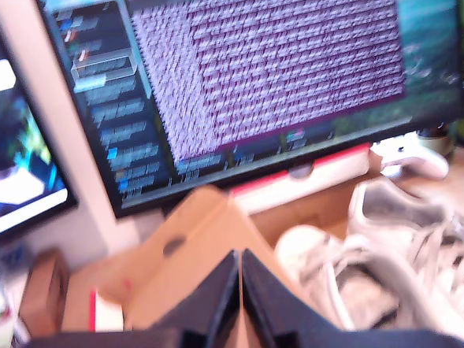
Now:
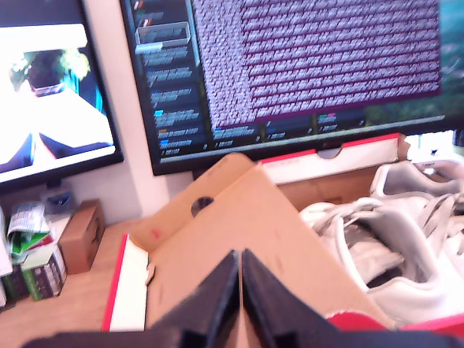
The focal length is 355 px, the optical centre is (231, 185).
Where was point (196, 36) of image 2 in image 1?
[143, 64]
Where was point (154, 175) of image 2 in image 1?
[117, 220]
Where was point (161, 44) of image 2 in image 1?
[104, 77]
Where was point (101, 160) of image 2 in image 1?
[52, 210]
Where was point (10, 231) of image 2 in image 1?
out of view
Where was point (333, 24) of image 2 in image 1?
[292, 34]
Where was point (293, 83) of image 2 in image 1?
[256, 103]
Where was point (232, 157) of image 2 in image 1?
[200, 191]
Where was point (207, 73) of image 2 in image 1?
[162, 104]
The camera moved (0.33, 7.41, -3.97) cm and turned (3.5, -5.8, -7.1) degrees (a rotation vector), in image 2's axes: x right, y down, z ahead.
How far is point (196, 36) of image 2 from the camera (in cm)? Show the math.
In image 1: (143, 64)
Lens distortion: small
Corrected for the turn = (143, 64) rotated by (-3.5, 5.8, 7.1) degrees = (195, 82)
Parallax in y = 82 - 36 = 46 px
Pixels from centre = 82 - 185 = -103 px
Depth = (focal length · move down - pixels from centre · move ahead) / parallax = (355 · 7.41 - (-103) · (-3.97)) / 46 = (2630.55 - 408.91) / 46 = 2221.64 / 46 = 48.3 cm
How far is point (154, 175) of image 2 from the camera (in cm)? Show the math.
In image 1: (117, 220)
Lens distortion: small
Corrected for the turn = (117, 220) rotated by (-3.5, 5.8, 7.1) degrees = (150, 229)
Parallax in y = 229 - 175 = 54 px
Pixels from centre = 229 - 185 = 44 px
Depth = (focal length · move down - pixels from centre · move ahead) / parallax = (355 · 7.41 - 44 · (-3.97)) / 54 = (2630.55 - (-174.68)) / 54 = 2805.23 / 54 = 51.9 cm
